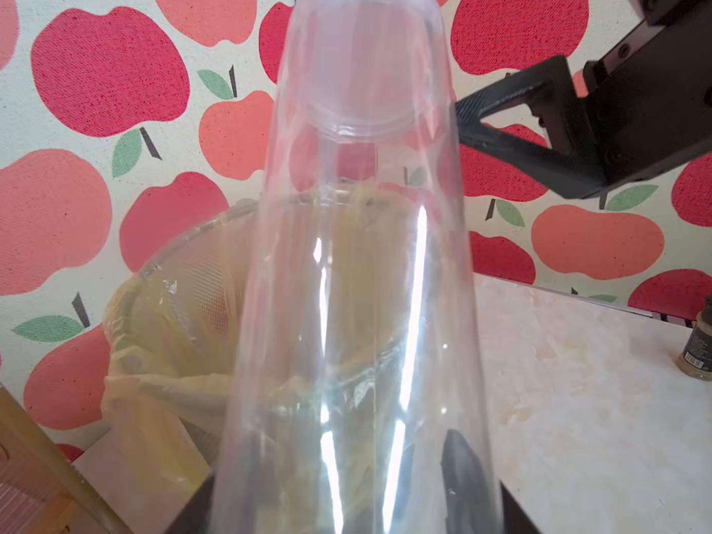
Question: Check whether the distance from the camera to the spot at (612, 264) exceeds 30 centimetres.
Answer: yes

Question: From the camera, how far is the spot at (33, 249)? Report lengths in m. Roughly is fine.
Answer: 0.38 metres

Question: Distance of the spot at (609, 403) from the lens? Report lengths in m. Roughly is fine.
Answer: 0.44 metres

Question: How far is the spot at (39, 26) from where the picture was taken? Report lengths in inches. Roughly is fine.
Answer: 14 inches

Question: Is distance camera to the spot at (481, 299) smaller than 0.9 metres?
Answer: yes

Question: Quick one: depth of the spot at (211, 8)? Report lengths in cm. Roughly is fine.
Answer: 51 centimetres

